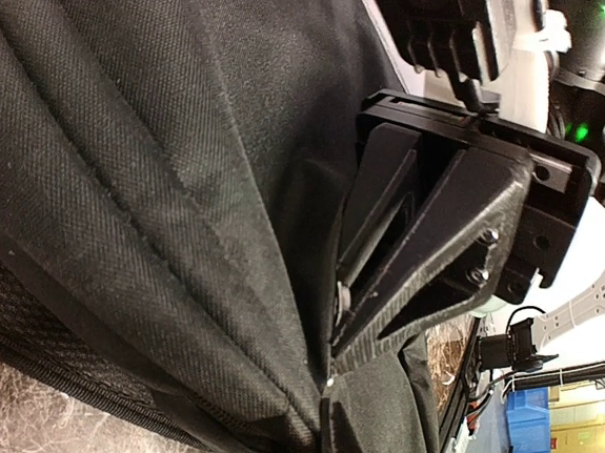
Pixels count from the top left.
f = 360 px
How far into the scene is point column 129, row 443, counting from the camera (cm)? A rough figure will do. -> It's 14 centimetres away.
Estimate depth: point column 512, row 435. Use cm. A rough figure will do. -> Point column 512, row 435 sits about 73 centimetres away.
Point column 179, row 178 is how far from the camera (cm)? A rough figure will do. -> 7 centimetres, roughly.
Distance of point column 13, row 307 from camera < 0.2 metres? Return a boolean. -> true
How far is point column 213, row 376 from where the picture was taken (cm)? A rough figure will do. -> Roughly 6 centimetres.
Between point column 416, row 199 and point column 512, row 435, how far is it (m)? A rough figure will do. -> I get 0.97 metres.
